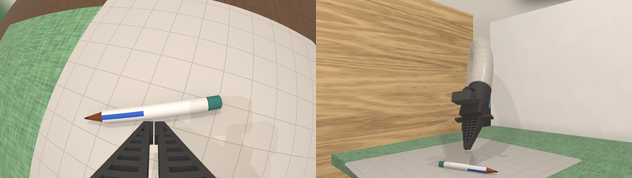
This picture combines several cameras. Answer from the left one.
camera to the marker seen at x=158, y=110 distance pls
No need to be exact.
Its depth is about 13 centimeters.
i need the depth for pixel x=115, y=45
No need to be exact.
About 17 centimeters.
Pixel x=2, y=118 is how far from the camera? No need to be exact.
I'd estimate 16 centimeters.
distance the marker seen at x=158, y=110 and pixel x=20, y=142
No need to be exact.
About 21 centimeters.
